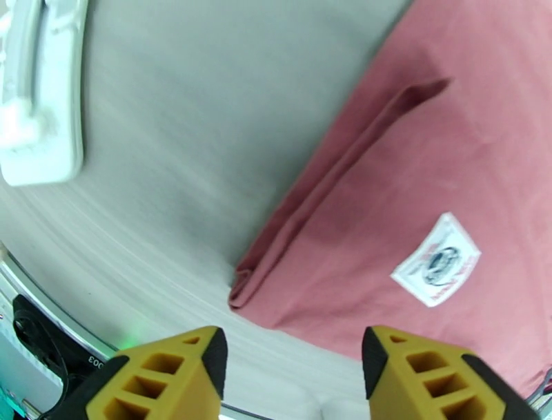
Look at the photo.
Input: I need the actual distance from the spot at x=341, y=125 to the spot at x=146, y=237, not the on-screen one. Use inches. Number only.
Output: 3.8
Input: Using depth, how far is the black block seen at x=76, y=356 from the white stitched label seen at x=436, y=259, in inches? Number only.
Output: 9.2
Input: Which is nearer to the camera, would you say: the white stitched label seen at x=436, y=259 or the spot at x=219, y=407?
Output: spot at x=219, y=407
